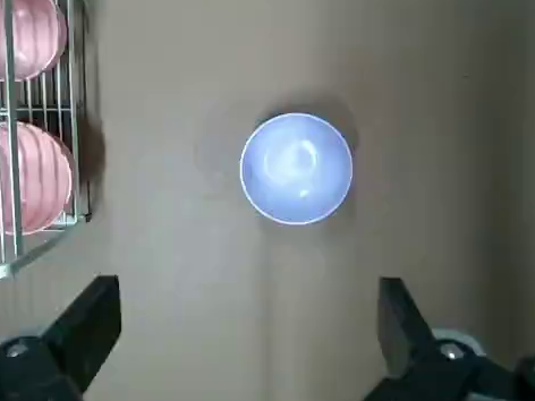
[request] Camera distance of the bowl at (297, 163) in centimeters? Digits only.
[reply] 57.3
[request] is the bowl at (297, 163) thinner than 20cm across
[reply] Yes
